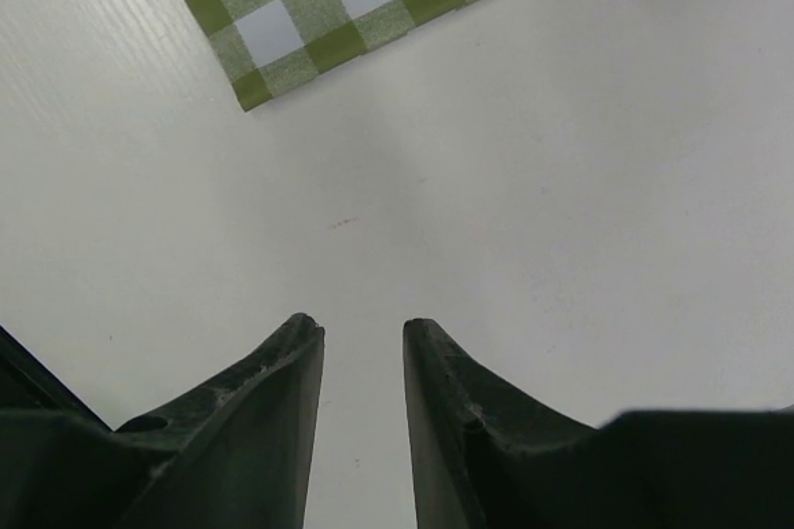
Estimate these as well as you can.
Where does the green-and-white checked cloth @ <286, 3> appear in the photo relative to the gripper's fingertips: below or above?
above
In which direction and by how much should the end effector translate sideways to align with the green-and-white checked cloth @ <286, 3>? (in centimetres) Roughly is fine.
4 cm left
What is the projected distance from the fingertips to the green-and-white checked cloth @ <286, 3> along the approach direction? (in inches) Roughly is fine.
6 in
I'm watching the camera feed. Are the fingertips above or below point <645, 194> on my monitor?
below
